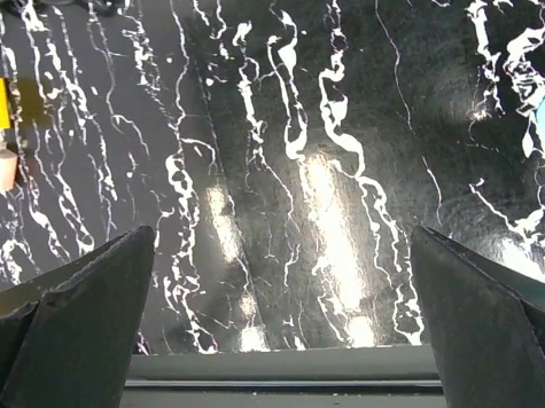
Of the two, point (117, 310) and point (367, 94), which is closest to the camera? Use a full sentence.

Point (117, 310) and point (367, 94) differ in depth, and the closer of them is point (117, 310).

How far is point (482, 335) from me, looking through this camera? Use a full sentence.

Point (482, 335) sits 9.6 cm from the camera.

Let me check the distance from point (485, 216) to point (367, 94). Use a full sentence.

Measured in 3D, the distance from point (485, 216) to point (367, 94) is 12.6 cm.

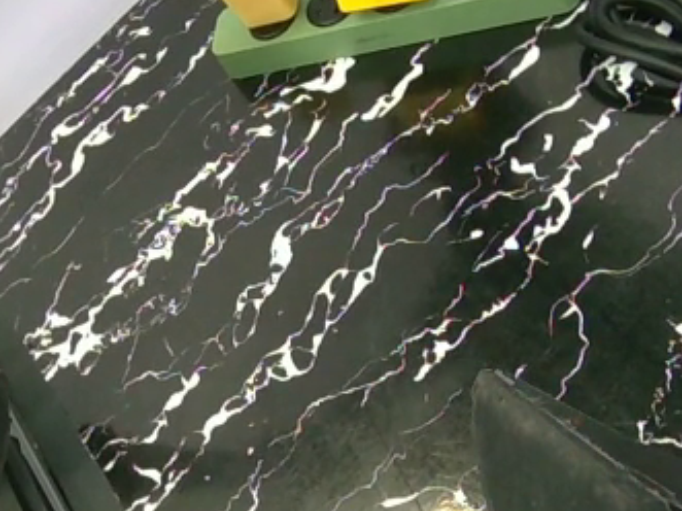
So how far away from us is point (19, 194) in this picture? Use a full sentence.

In this image, the depth of point (19, 194) is roughly 63.9 cm.

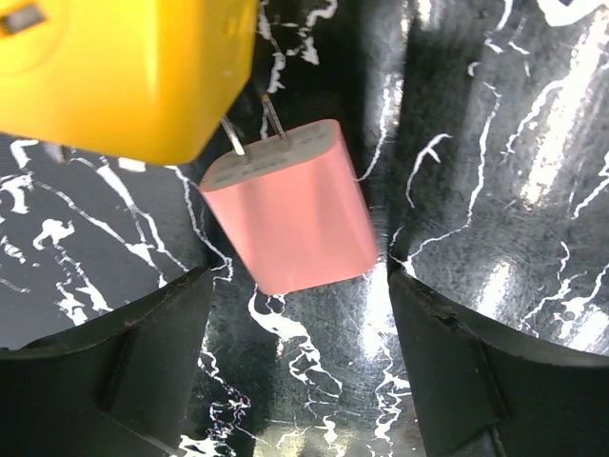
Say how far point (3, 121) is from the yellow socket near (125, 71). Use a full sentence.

The distance of point (3, 121) from the yellow socket near (125, 71) is about 2.2 cm.

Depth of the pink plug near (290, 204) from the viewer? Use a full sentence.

Looking through the camera, the pink plug near (290, 204) is about 10.5 cm away.

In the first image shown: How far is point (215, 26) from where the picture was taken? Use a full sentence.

Measured from the camera, point (215, 26) is 38.8 cm away.

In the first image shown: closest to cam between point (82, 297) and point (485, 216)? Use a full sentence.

For point (82, 297) versus point (485, 216), closer to the camera is point (82, 297).

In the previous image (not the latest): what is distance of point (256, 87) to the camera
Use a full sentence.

The depth at point (256, 87) is 59.3 cm.

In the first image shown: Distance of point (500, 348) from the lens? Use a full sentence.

The distance between the lens and point (500, 348) is 8.7 cm.

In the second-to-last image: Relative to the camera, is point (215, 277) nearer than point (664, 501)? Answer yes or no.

no

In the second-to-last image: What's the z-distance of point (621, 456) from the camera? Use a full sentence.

The distance between the lens and point (621, 456) is 10.4 cm.

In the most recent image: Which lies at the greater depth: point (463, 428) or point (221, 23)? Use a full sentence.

Of point (463, 428) and point (221, 23), the more remote from the camera is point (463, 428).

